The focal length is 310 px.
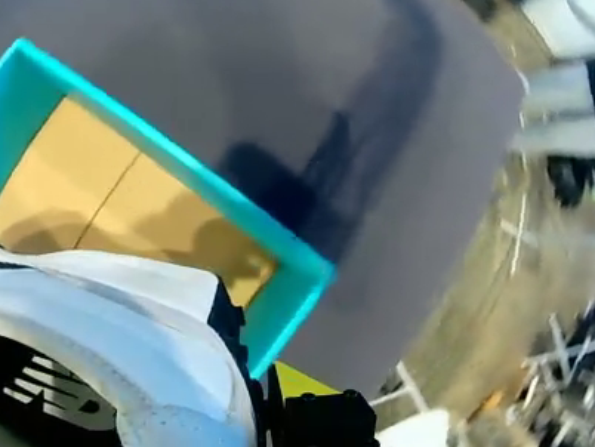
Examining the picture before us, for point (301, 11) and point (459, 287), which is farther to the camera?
point (459, 287)

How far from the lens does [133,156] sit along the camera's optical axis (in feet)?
1.057

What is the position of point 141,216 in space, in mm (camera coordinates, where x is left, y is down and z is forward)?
(176, -9, 324)

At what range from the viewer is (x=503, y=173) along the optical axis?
1505 millimetres

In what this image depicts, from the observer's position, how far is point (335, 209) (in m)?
0.391

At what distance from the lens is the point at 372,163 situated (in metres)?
0.408

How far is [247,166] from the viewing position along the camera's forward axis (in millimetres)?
364

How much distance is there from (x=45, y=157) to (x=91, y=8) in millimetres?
246

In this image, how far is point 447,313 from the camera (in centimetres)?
138.0

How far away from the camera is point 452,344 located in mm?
1397

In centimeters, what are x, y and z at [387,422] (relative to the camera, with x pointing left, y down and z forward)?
(-49.3, 97.7, 130.3)

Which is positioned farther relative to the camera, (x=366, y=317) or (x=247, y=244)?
(x=366, y=317)

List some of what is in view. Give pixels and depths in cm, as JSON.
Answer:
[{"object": "open teal shoebox", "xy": [286, 305], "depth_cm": 26.0}]

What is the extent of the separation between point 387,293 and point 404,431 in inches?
30.63

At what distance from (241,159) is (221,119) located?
0.185ft

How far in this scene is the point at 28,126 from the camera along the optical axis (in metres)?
0.263

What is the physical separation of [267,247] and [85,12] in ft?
1.449

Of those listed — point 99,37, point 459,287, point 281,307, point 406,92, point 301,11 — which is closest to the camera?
point 281,307
